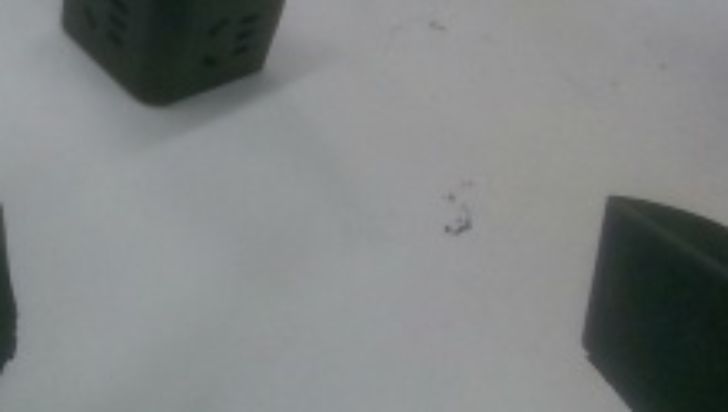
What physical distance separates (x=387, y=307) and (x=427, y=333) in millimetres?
13

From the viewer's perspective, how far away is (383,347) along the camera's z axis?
200 millimetres

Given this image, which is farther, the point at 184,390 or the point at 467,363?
the point at 467,363

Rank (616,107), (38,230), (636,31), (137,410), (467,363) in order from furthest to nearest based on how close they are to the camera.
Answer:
(636,31) → (616,107) → (467,363) → (38,230) → (137,410)

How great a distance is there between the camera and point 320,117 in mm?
261

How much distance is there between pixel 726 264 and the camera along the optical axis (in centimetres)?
8.3

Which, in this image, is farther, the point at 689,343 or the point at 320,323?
the point at 320,323

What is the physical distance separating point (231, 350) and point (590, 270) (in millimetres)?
133

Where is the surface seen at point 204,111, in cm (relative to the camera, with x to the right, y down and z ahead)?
(-5.4, -3.2, 24.0)

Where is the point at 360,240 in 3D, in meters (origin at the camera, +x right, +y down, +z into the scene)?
(-0.002, 0.011, 0.225)

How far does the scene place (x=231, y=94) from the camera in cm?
25.1

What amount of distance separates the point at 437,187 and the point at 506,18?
0.498 ft

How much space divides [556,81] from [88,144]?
21.8 centimetres

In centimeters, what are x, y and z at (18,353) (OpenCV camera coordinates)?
(-8.0, 3.5, 15.7)

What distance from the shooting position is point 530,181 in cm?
28.0

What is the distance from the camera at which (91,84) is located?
22.8 centimetres

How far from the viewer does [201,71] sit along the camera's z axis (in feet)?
0.774

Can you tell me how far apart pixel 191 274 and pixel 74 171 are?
1.89 inches

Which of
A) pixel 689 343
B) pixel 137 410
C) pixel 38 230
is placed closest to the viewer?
pixel 689 343

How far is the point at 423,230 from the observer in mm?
239

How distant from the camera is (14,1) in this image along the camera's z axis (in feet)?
0.799

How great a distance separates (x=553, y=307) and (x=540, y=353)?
0.021 meters

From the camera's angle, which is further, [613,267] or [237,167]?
[237,167]
